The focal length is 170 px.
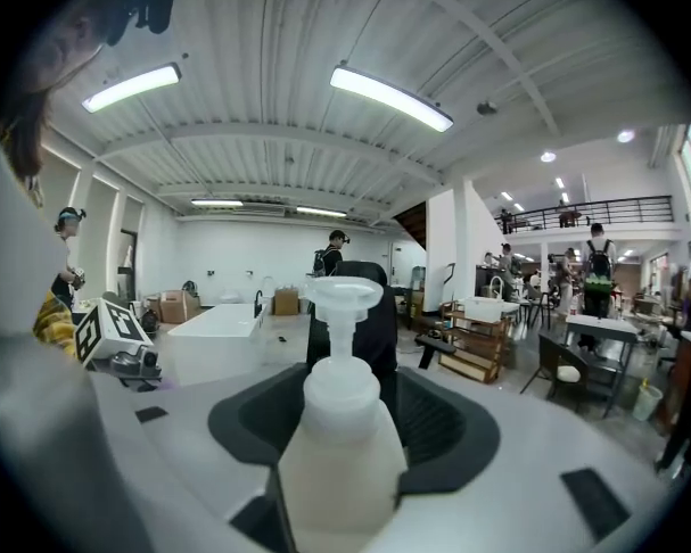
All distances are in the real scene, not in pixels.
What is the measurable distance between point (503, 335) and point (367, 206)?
3740mm

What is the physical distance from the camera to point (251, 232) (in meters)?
4.63

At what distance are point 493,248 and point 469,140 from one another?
11.129ft

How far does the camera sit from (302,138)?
185.2 cm

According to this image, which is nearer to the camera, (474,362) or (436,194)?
(474,362)

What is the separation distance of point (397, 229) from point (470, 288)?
375.0 centimetres

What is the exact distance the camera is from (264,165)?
8.498 ft

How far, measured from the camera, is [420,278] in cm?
439.8

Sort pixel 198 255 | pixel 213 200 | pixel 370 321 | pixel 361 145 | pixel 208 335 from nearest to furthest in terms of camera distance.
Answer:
pixel 370 321
pixel 208 335
pixel 361 145
pixel 213 200
pixel 198 255

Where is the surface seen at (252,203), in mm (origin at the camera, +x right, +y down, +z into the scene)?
(-2385, -1889, 3946)

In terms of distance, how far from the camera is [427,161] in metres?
2.32

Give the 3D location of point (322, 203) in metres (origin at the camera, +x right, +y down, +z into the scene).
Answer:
(-0.537, -1.723, 3.864)

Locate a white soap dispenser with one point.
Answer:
[342, 447]

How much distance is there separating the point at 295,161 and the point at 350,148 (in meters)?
1.03

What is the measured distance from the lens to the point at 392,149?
219.3cm

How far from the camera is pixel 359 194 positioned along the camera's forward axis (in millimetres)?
3773

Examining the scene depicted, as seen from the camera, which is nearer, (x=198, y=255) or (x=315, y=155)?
(x=315, y=155)

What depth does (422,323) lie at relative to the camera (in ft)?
9.67
